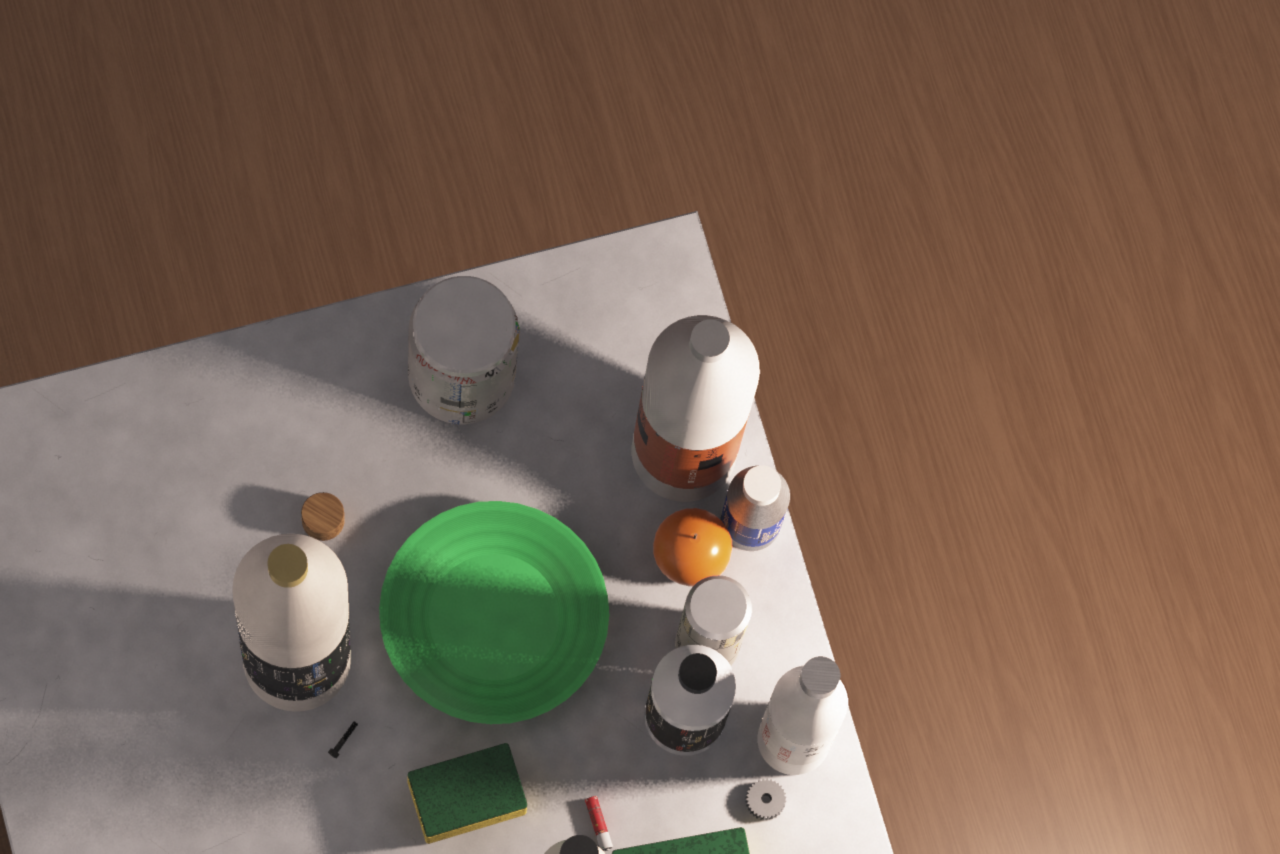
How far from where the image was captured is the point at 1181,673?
4165 millimetres

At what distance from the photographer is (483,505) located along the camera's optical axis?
3498 millimetres

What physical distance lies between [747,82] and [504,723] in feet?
3.52

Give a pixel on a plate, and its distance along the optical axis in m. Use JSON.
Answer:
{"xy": [494, 612], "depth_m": 3.490}

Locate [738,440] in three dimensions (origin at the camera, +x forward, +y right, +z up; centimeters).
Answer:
(342.2, 7.9, -1.1)

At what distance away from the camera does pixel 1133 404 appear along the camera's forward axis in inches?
166.96

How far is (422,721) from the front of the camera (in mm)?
3465

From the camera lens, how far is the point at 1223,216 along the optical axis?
4303 millimetres

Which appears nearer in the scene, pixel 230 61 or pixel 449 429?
pixel 449 429

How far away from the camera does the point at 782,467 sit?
165.44 inches

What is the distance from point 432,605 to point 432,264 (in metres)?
0.81

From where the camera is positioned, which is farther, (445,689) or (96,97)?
(96,97)

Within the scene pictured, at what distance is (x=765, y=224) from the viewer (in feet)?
14.02

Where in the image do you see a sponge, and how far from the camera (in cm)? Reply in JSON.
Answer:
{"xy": [467, 793], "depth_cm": 341.4}

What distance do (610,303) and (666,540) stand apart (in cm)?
23.0

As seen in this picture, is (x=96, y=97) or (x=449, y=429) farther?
(x=96, y=97)

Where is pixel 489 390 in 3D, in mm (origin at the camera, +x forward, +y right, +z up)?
(3459, -123, 30)

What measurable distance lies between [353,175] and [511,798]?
1.03 metres

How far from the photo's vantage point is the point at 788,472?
13.783 ft
